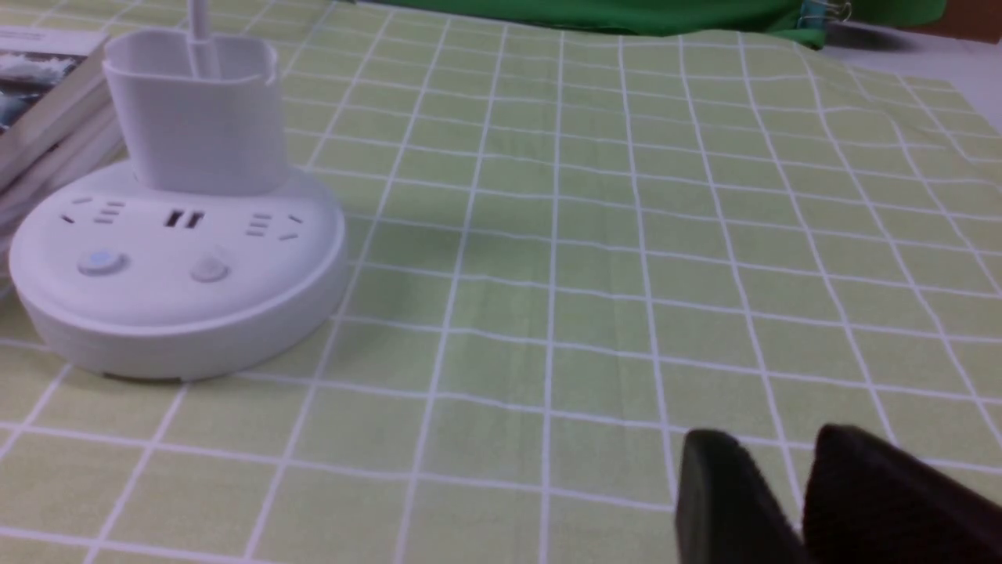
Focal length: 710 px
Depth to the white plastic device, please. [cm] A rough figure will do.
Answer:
30 cm
